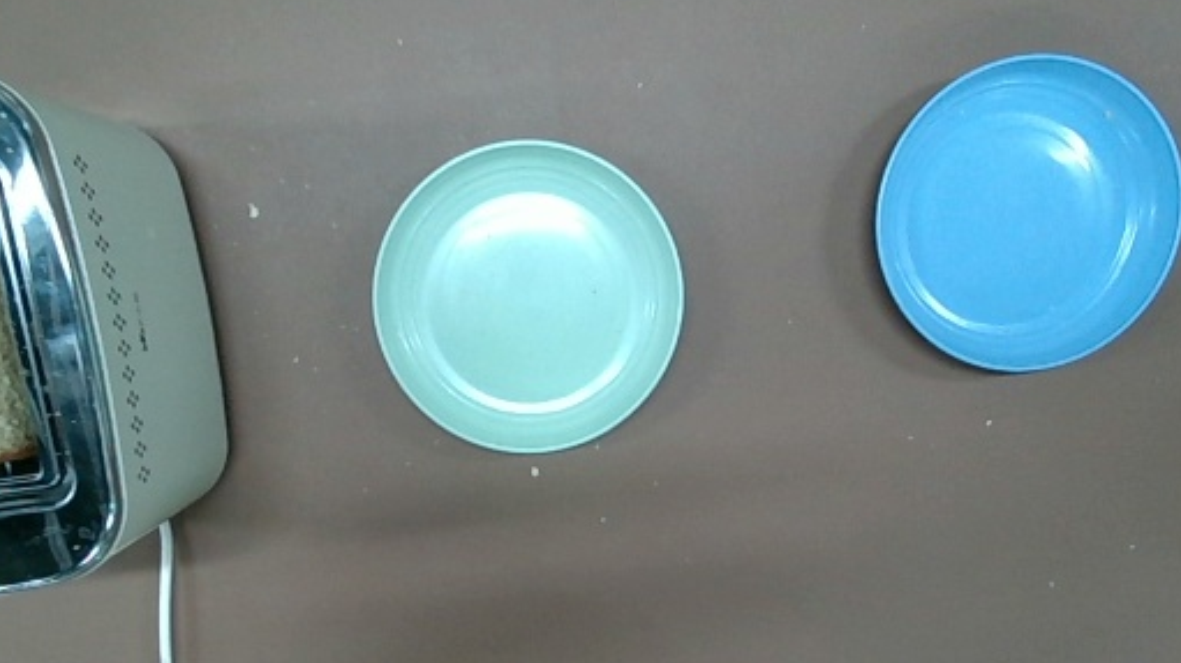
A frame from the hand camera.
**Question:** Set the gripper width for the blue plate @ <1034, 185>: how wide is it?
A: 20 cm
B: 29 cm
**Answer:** A

